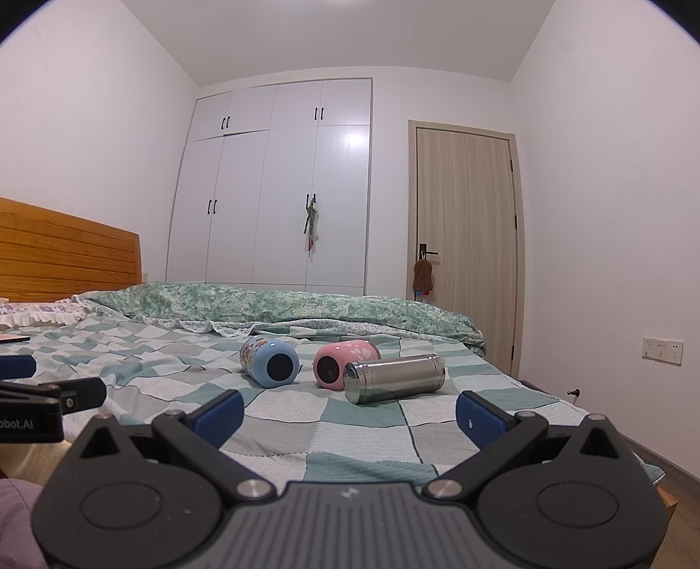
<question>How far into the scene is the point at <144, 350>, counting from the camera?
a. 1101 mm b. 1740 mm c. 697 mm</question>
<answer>c</answer>
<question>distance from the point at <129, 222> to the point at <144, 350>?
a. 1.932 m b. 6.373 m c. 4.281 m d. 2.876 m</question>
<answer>a</answer>
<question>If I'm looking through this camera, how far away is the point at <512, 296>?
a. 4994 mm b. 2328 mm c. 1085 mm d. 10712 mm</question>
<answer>b</answer>
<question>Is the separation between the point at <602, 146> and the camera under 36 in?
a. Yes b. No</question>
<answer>b</answer>
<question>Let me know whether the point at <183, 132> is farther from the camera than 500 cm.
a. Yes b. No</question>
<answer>b</answer>
